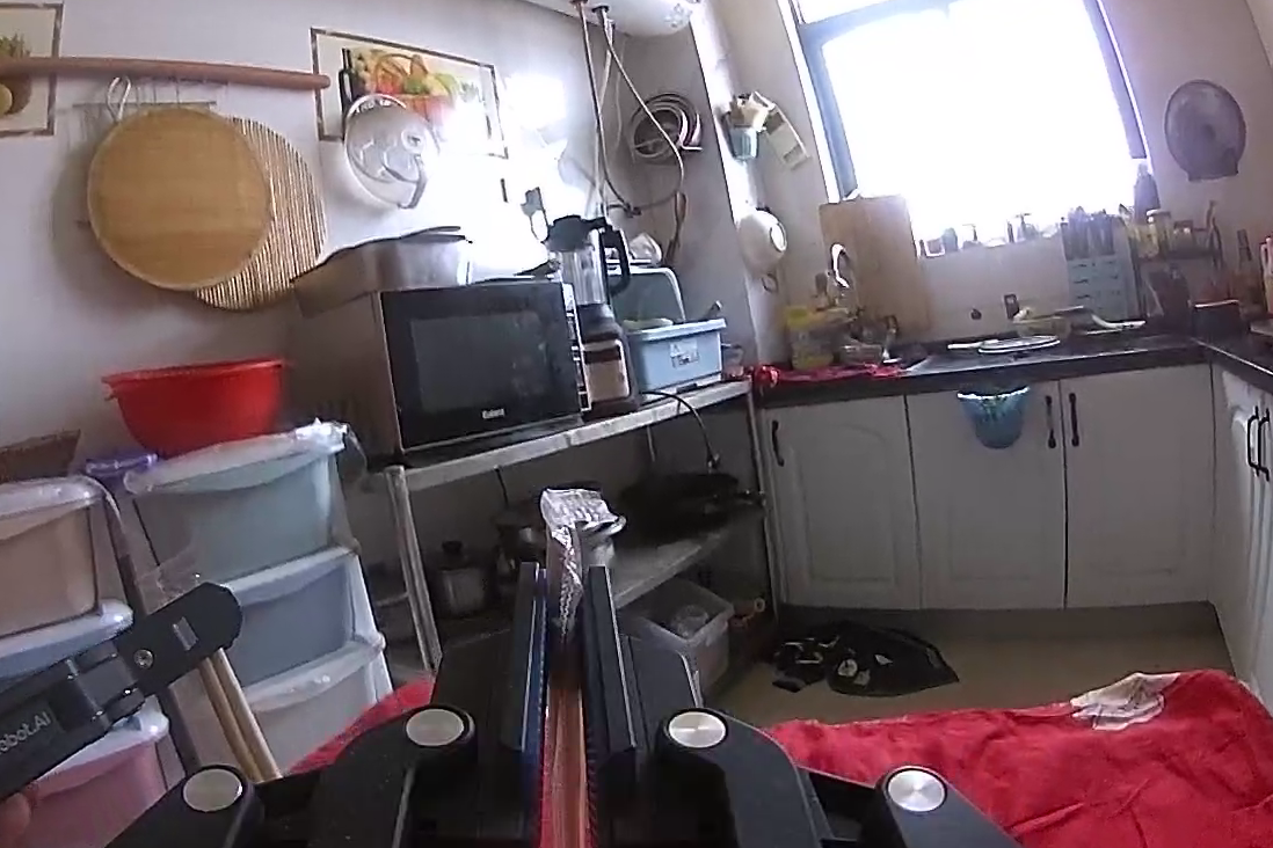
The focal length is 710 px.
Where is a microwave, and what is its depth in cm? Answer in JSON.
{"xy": [423, 370], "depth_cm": 112.5}
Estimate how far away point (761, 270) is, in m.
2.244
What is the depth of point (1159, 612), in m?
1.260
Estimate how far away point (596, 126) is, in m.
2.101
